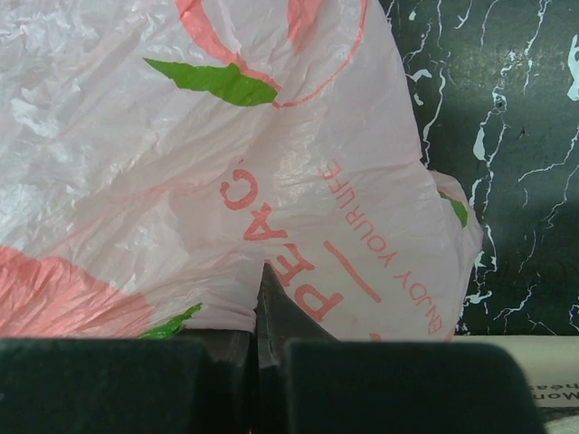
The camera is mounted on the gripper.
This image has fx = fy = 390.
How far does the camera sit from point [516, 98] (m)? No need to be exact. Point [516, 98] sits about 0.32 meters away.
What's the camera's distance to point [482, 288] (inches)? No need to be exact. It's 15 inches away.
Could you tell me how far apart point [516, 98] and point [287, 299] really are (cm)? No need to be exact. Just about 30 centimeters.
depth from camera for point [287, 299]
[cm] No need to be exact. Point [287, 299] sits about 11 centimeters away.
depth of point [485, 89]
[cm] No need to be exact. I'd say 33 centimeters.
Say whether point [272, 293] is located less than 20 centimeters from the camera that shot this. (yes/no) Yes
